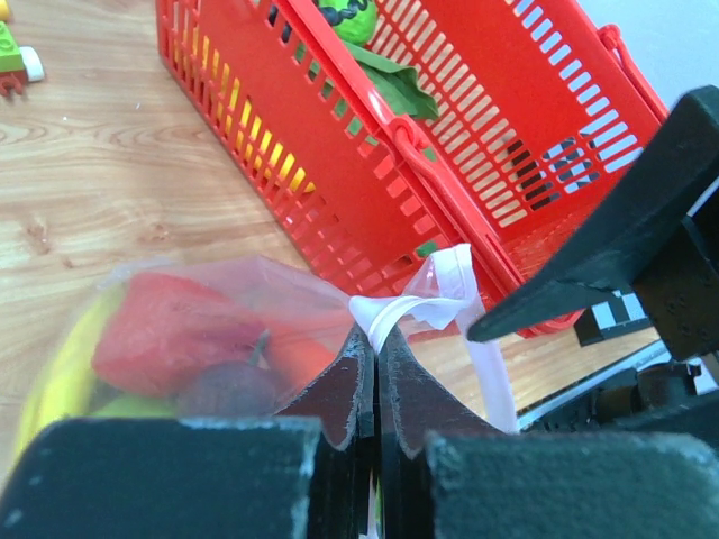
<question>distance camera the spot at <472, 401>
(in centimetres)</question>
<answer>52.1 centimetres</answer>
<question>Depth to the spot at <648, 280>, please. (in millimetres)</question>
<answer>189 millimetres</answer>
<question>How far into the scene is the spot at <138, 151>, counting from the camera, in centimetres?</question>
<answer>46.0 centimetres</answer>
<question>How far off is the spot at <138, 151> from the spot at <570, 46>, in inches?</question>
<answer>16.7 inches</answer>
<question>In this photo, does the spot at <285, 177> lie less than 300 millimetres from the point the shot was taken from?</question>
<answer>No</answer>
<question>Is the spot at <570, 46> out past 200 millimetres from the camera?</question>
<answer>Yes</answer>
